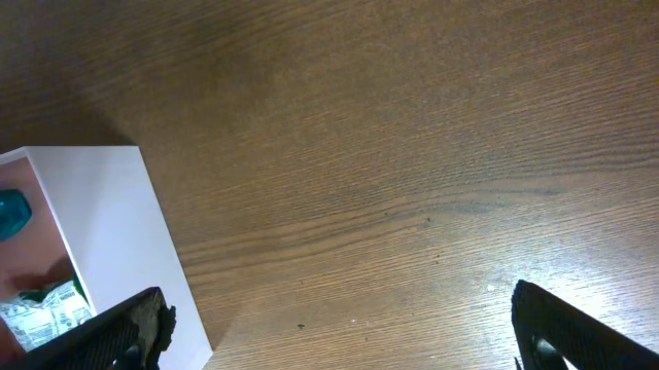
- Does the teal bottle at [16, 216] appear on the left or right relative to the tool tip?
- Left
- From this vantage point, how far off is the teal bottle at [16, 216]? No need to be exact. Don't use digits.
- Twenty-eight centimetres
